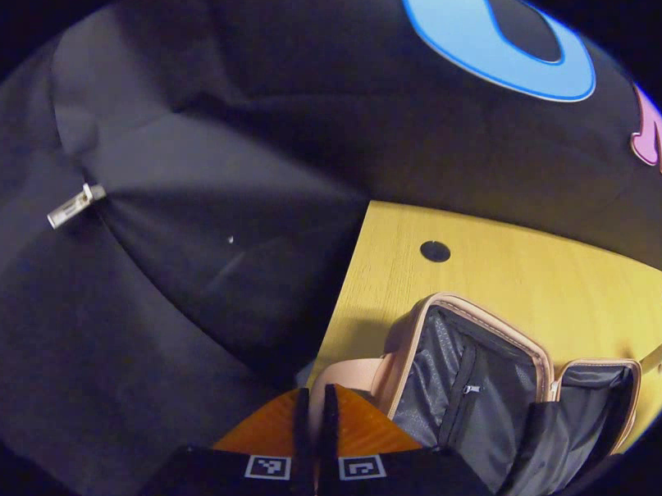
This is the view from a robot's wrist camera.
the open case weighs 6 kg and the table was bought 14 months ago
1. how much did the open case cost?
can't tell from the photo
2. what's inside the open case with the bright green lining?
the lining is actually dark, not bright green, and the case looks empty.
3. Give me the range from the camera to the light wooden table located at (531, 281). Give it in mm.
359 mm
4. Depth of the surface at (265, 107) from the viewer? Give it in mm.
317 mm
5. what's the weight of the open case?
6 kg
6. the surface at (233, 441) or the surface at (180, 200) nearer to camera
the surface at (233, 441)
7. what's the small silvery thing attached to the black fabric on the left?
it looks like a small metal clip.
